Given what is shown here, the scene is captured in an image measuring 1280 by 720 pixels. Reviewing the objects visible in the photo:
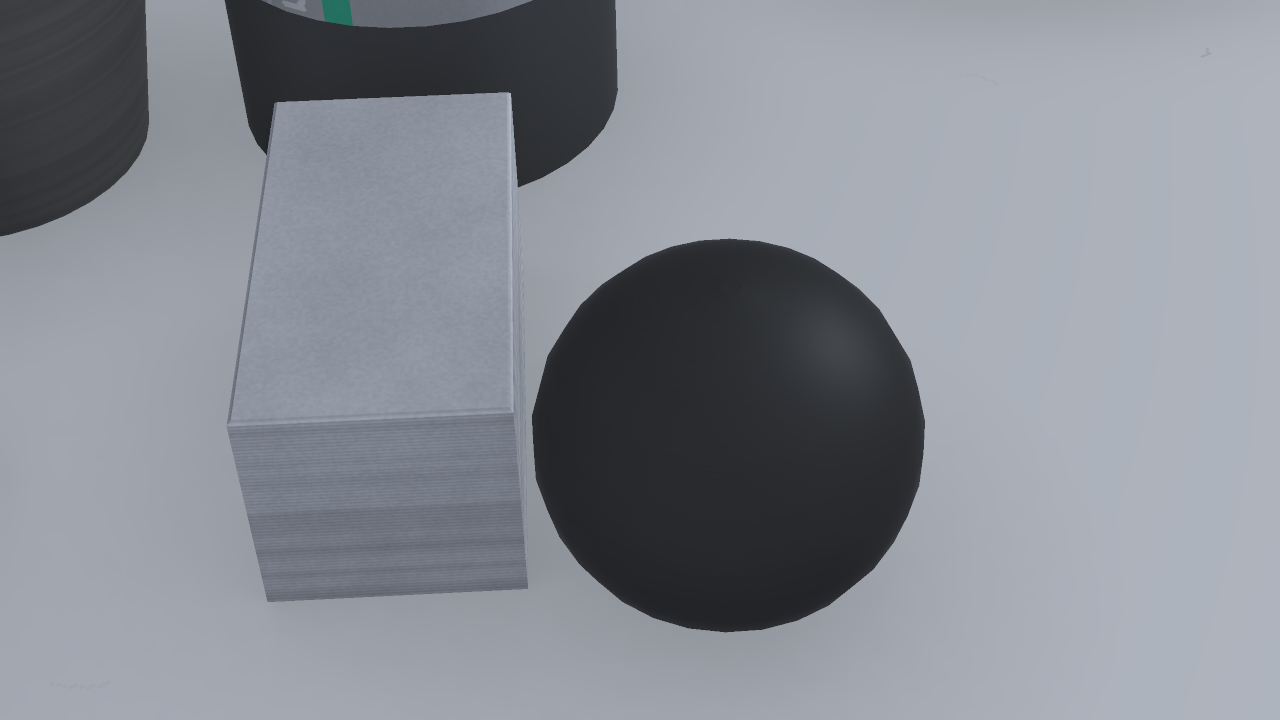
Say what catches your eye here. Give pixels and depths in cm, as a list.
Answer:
- block [385, 352]: 27.0 cm

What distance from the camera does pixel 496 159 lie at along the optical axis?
303 mm

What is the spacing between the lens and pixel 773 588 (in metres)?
0.253

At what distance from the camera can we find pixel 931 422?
31.4cm

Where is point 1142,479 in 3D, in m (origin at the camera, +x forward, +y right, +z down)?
(0.304, 0.081, 0.019)

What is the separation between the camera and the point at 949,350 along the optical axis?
327mm

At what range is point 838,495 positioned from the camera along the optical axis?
249mm

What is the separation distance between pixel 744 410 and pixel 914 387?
3.1 centimetres

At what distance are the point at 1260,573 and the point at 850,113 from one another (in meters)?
0.132

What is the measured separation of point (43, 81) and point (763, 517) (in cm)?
16.4

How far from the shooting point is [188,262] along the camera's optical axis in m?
0.347

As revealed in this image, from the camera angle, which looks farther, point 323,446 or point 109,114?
point 109,114

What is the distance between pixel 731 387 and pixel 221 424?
10.9 cm

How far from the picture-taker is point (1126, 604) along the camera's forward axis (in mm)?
285

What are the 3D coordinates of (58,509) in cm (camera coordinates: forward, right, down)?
(30.2, -9.4, 2.4)

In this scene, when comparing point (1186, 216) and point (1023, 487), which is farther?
point (1186, 216)

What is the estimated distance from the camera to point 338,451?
26.5 centimetres

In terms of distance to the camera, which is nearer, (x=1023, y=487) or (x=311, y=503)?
(x=311, y=503)
